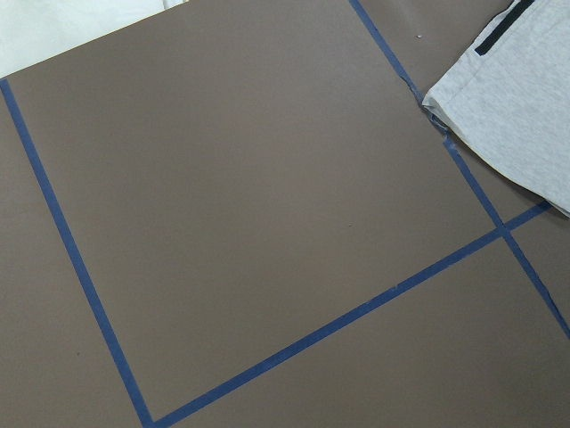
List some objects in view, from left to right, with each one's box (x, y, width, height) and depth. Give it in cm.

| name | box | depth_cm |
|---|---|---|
| white cloth | [0, 0, 165, 78] | 54.1 |
| light gray cloth garment | [423, 0, 147, 215] | 47.5 |

